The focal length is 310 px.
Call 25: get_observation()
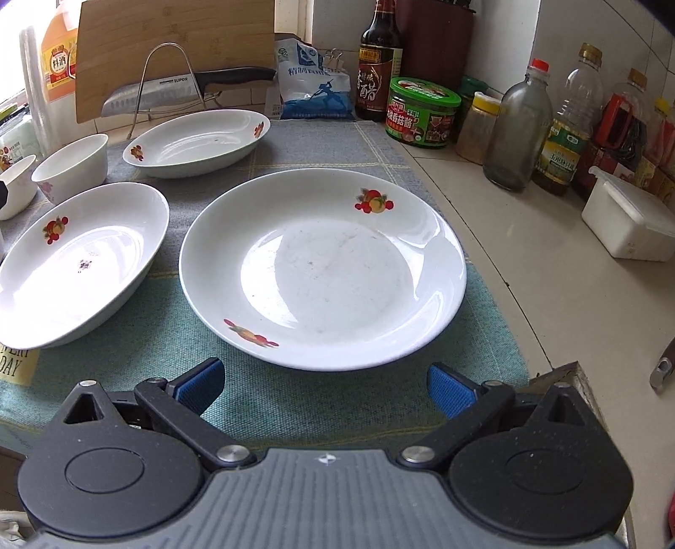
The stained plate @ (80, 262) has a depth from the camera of 20.4cm.
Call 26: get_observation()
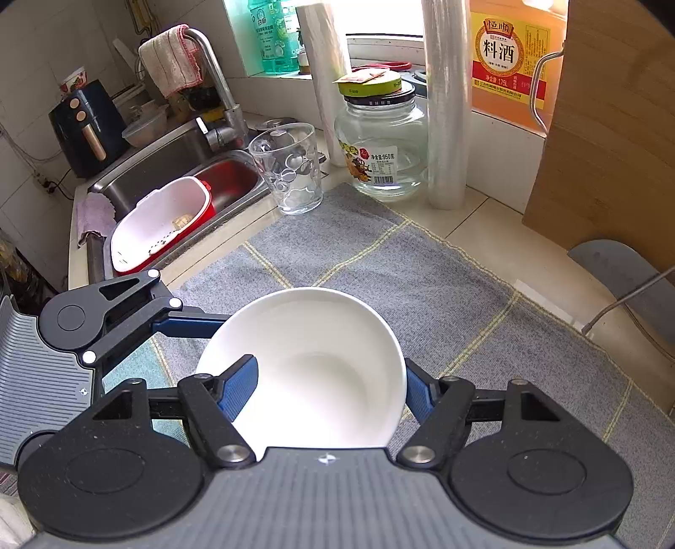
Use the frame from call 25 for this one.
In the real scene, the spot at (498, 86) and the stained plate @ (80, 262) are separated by 55.1cm, point to point.
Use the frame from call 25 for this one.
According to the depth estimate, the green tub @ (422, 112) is 34.8cm from the camera.
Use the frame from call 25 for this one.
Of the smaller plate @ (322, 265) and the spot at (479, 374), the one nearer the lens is the spot at (479, 374).
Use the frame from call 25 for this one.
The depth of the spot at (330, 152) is 34.8cm.
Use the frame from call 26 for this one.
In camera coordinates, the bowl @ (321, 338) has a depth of 15.9cm.
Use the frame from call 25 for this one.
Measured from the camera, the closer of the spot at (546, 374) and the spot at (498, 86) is the spot at (546, 374).
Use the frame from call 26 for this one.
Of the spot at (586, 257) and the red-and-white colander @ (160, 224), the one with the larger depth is the red-and-white colander @ (160, 224).
